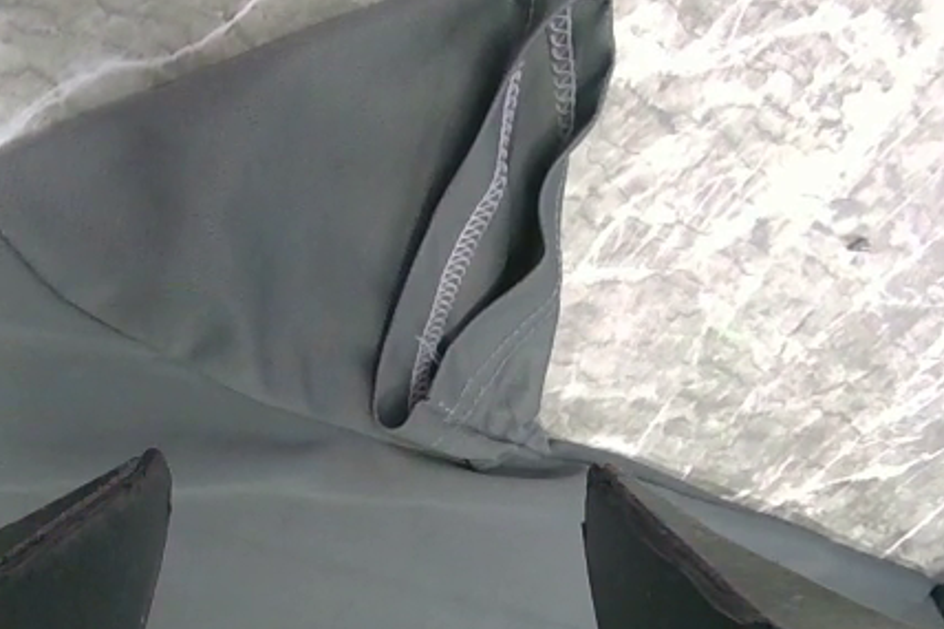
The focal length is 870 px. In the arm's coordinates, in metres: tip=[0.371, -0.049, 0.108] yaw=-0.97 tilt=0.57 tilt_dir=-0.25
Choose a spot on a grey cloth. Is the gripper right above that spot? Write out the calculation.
Grey cloth: pixel (274, 270)
Where the gripper would land: (227, 275)
Error right in the picture ~ 0.012 m
Error up in the picture ~ -0.001 m
Picture right, in the arm's axes = (cos(yaw), sin(yaw)) = (cos(-0.97), sin(-0.97)) = (0.565, -0.825)
Picture up, in the arm's axes = (-sin(yaw), cos(yaw)) = (0.825, 0.565)
Move = error right * picture right + error up * picture up = 0.012 * (0.565, -0.825) + (-0.001) * (0.825, 0.565) = (0.006, -0.010) m
Target = tip + move = (0.371, -0.049) + (0.006, -0.010) = (0.377, -0.059) m
Length of the move = sqrt(0.006**2 + (-0.010)**2) = 0.012 m
Lined up (within 0.02 m)? 0.012 < 0.02, so yes
